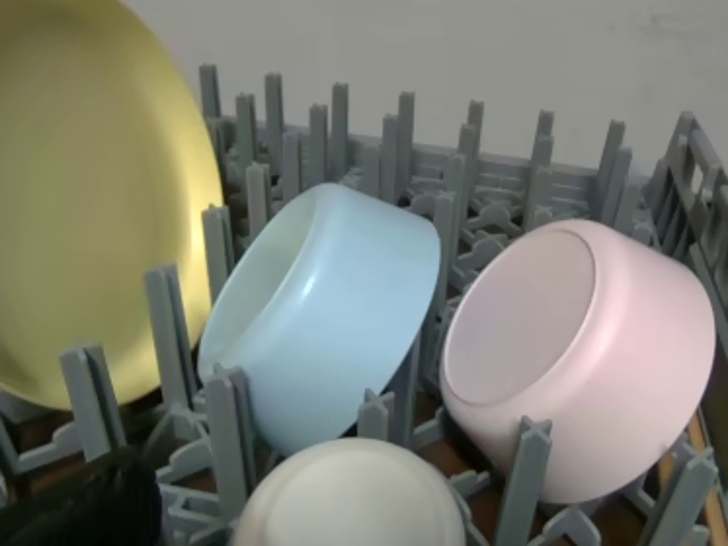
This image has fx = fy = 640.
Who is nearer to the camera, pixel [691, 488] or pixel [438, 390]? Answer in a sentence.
In this photo, of pixel [691, 488] and pixel [438, 390], the one closer to the camera is pixel [691, 488].

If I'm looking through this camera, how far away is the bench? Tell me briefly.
I don't see any bench in this image.

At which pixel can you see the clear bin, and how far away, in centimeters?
The camera can't see the clear bin from here.

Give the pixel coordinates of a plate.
[14, 184]

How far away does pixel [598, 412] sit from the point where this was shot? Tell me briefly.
Measured from the camera, pixel [598, 412] is 20.6 centimeters away.

